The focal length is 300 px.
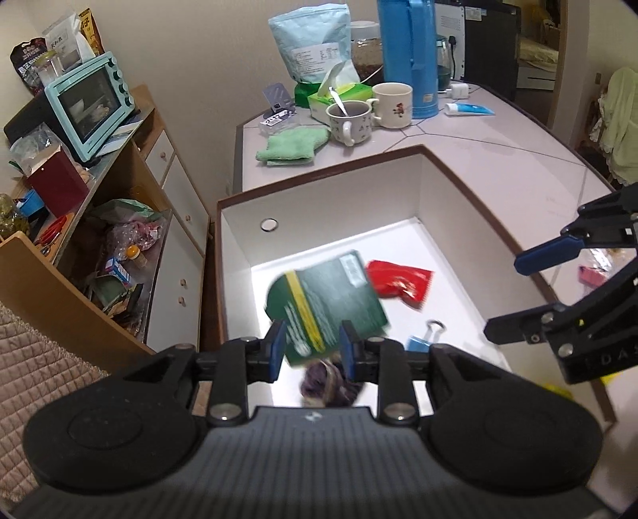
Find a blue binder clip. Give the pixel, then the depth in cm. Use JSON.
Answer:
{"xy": [421, 341], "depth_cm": 27.2}

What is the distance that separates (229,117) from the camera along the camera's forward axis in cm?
114.6

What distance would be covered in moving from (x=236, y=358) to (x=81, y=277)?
1032 mm

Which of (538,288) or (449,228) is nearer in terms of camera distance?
(538,288)

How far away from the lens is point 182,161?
1231mm

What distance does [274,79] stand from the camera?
1.059m

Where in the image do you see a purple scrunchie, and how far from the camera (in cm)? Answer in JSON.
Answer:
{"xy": [331, 385], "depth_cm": 22.5}

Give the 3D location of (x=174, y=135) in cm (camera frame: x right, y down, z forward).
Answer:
(-61.2, -52.7, 113.7)

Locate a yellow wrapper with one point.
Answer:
[558,389]

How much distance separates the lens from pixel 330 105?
0.532 metres

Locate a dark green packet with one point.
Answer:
(327, 308)

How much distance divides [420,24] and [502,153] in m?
0.299

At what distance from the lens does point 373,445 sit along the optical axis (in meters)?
0.049

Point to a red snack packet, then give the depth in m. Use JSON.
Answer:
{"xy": [399, 282], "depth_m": 0.316}

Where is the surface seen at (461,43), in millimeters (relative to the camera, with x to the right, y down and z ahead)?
(516, -735, 746)

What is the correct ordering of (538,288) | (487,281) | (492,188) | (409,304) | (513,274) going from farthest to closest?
(492,188) → (409,304) → (487,281) → (513,274) → (538,288)

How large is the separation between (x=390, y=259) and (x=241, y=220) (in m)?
0.183

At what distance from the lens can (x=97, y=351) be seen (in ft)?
2.044

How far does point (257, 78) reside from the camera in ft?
3.422

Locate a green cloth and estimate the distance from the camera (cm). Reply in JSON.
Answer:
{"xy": [291, 146], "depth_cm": 52.9}

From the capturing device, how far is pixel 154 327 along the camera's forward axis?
29.86 inches

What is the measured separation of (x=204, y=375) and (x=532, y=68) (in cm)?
386.3

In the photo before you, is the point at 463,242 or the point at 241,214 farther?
the point at 241,214
